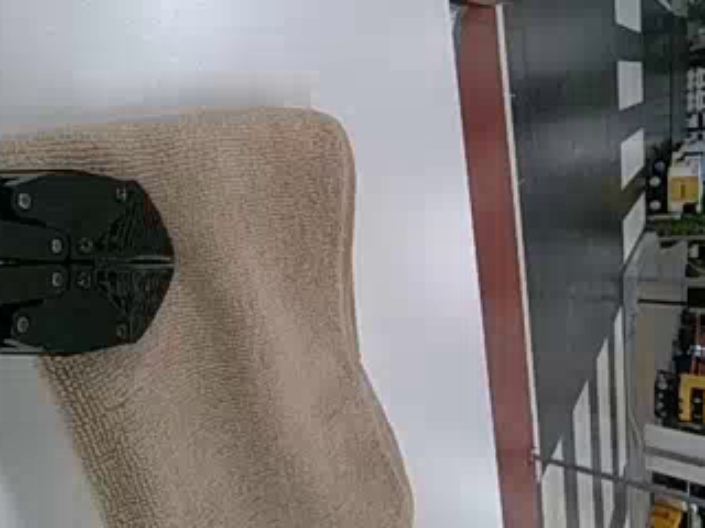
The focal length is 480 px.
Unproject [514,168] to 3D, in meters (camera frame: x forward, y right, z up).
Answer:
(2.929, 0.975, 0.580)

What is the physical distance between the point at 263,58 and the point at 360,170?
0.324ft

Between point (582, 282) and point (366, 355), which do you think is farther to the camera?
point (582, 282)

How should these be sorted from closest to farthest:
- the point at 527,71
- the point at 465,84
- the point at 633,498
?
the point at 465,84
the point at 527,71
the point at 633,498

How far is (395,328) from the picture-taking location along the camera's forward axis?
0.359 m

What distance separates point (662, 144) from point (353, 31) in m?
10.835

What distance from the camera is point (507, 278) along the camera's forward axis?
9.437 feet

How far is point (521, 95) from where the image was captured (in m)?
3.026

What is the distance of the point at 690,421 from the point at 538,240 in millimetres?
6379

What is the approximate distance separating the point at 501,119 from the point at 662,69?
27.047ft

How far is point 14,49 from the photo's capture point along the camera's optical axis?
6.15 inches

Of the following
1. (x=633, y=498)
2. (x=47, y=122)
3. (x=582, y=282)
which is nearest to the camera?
(x=47, y=122)

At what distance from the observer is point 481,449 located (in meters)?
0.489

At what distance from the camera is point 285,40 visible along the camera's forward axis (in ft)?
0.848

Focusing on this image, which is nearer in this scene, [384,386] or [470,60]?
[384,386]

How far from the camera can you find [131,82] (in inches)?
7.49

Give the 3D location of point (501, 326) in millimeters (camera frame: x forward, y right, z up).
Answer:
(2805, 856, -363)

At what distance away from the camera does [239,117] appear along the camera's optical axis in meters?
0.215

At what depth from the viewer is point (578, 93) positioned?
4165mm

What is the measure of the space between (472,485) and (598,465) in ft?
18.138

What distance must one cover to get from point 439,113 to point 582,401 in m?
4.823

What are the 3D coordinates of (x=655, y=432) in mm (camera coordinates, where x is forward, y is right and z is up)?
(6544, 4043, -2257)

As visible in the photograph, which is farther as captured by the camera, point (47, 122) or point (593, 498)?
point (593, 498)
